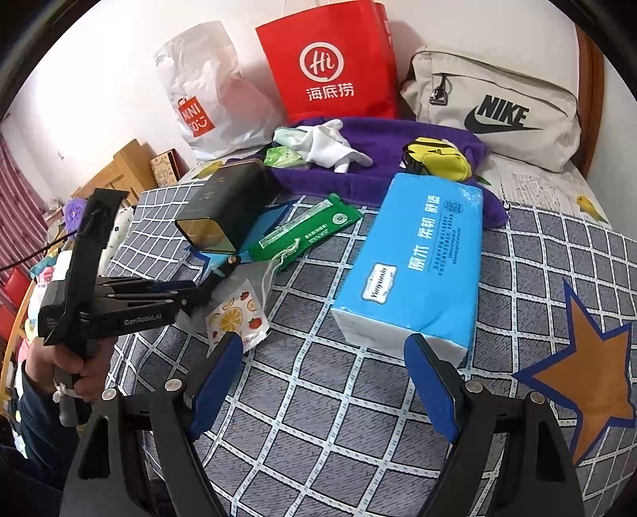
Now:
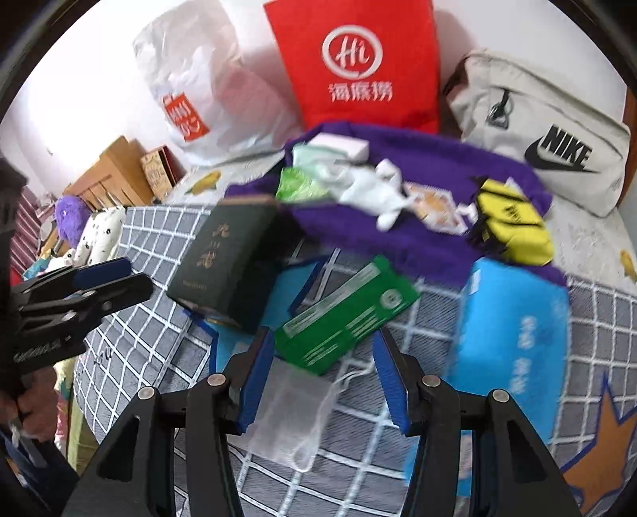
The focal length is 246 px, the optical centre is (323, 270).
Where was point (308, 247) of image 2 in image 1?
[283, 197]
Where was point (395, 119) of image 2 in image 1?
[358, 111]
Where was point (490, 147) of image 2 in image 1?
[435, 122]
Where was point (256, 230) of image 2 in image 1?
[244, 176]
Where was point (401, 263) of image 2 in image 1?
[349, 196]
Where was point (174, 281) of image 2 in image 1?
[182, 212]
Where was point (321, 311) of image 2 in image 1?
[287, 230]
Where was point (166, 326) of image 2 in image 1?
[169, 262]
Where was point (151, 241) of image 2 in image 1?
[162, 211]
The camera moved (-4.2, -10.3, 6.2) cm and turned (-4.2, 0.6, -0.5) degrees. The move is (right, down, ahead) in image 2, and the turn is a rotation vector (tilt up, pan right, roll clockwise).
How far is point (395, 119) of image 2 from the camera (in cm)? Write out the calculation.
Same point in image 1: (358, 111)
Lens distortion: too large to triangulate
Depth by eye ≈ 30.4 cm
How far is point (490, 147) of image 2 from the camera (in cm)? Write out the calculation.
Same point in image 1: (435, 122)
Lens distortion: too large to triangulate
Depth by eye ≈ 24.7 cm
